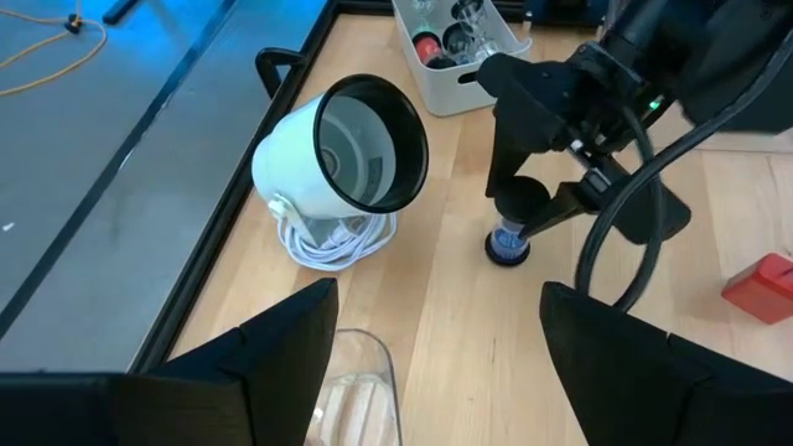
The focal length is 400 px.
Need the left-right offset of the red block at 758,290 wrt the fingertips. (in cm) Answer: right by 30.1 cm
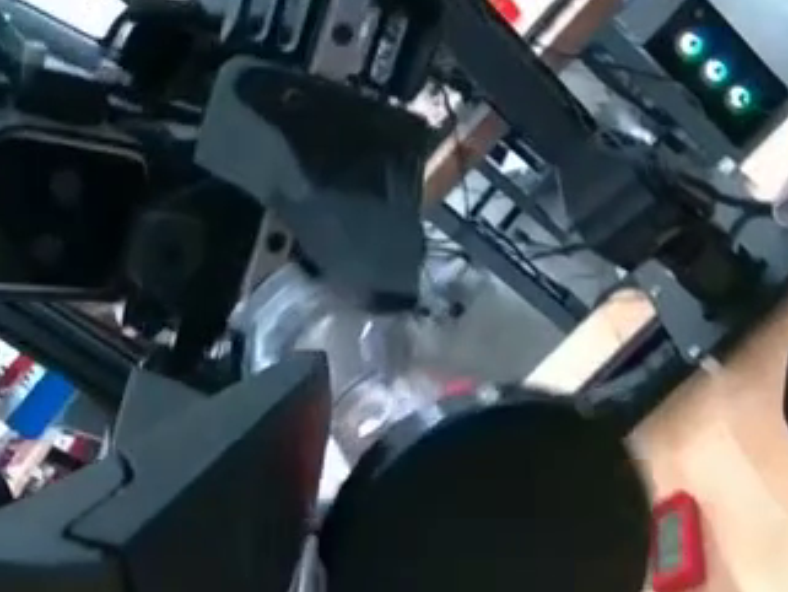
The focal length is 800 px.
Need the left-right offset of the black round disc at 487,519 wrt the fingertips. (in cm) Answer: left by 1.1 cm
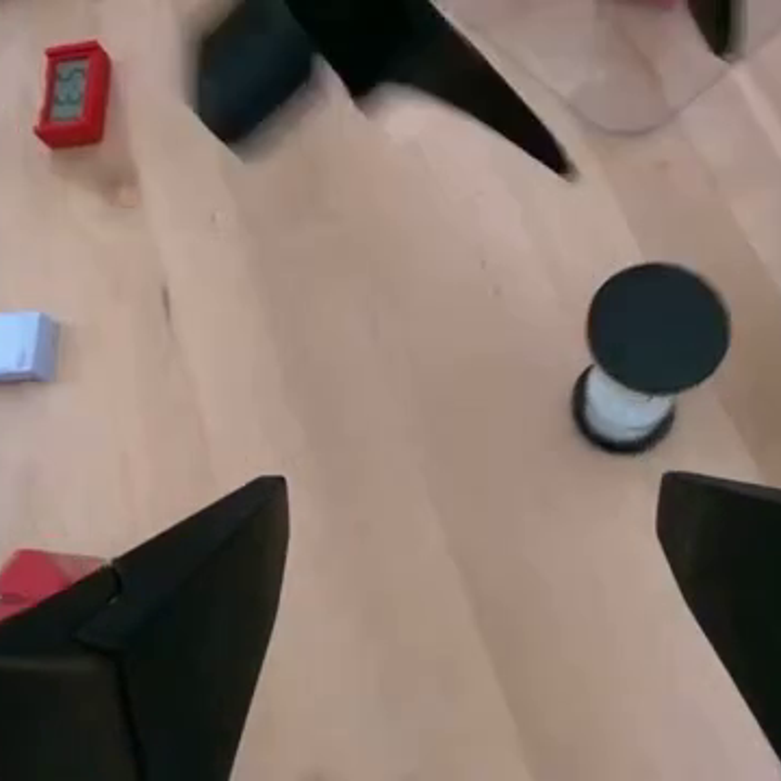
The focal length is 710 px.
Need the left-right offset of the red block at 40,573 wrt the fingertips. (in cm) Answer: left by 16.5 cm
